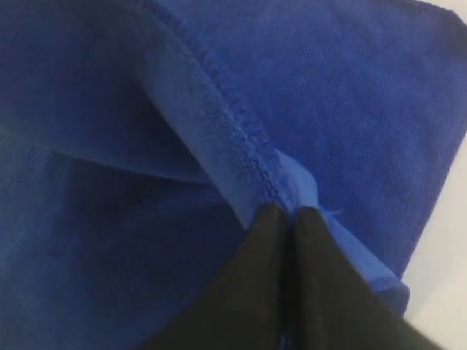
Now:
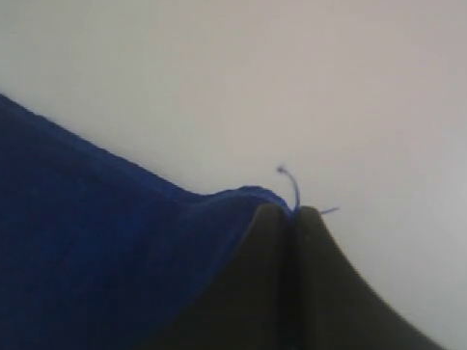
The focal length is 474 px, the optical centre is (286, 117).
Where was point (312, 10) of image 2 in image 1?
out of view
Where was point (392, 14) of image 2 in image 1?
out of view
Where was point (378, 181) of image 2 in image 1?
out of view
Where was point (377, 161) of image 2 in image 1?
out of view
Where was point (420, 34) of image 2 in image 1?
out of view
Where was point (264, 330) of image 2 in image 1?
on the gripper
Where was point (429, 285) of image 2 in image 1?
out of view
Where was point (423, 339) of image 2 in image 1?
on the gripper
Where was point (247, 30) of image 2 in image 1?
out of view
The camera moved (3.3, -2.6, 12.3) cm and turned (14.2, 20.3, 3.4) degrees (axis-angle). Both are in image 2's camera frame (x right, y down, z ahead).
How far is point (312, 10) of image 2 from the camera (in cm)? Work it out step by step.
Same point in image 1: out of view, so can't triangulate
Depth ≈ 25.8 cm
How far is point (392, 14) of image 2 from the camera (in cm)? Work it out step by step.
Same point in image 1: out of view, so can't triangulate
Depth ≈ 26.2 cm
